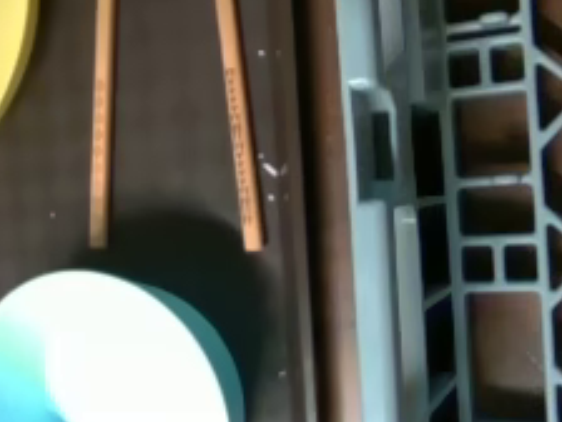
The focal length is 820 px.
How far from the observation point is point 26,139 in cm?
36.0

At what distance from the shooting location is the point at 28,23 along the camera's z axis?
34.1 centimetres

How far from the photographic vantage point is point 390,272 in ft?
0.70

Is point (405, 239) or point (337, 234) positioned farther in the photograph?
point (337, 234)

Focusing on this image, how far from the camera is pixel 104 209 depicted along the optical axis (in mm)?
345

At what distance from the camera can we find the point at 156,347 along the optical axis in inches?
13.13

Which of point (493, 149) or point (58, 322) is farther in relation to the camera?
point (58, 322)

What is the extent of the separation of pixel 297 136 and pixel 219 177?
0.04 metres

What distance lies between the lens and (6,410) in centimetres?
33.2

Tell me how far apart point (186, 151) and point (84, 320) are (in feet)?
0.27

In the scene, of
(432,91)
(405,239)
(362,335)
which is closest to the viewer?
(362,335)

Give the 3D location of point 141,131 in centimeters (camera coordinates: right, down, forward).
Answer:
(-6.0, -3.3, 34.1)

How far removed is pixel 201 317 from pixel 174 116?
0.08m

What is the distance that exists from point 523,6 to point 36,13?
7.76 inches

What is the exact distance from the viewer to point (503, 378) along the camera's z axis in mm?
296

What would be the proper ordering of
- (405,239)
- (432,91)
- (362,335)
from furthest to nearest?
(432,91), (405,239), (362,335)

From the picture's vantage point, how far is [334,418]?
1.052 ft

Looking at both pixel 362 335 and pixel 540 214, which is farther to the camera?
pixel 540 214

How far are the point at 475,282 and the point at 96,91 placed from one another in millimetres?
171

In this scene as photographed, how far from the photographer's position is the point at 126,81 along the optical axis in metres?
0.34

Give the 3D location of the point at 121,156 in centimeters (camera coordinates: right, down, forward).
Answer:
(-6.9, -2.3, 34.4)

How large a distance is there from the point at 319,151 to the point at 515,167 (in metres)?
0.07

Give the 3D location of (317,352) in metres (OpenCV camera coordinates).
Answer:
(0.013, 0.055, 0.322)
